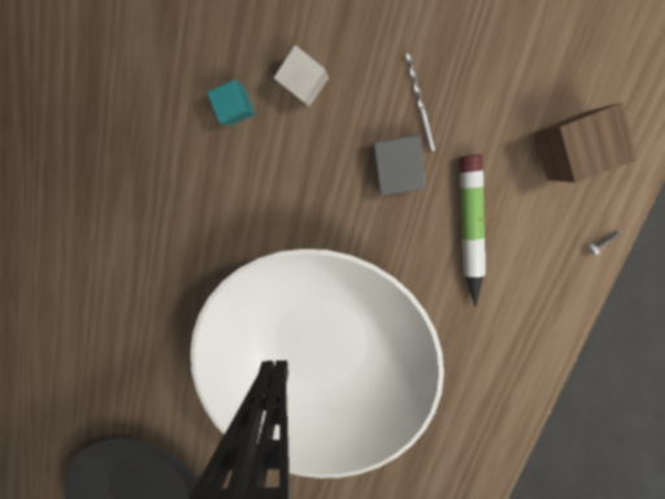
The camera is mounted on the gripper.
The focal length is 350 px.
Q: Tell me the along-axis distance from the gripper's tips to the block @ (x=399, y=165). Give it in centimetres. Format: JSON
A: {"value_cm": 12.9}
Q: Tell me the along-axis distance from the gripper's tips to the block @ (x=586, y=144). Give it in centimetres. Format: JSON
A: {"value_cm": 10.2}
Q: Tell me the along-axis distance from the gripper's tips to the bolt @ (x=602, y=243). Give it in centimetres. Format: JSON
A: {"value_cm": 12.0}
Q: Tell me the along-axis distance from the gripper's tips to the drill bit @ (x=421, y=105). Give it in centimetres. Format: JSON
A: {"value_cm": 14.8}
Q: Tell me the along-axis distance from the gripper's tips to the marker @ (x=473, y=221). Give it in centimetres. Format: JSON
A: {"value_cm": 12.1}
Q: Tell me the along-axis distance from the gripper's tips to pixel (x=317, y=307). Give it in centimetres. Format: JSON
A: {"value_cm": 13.4}
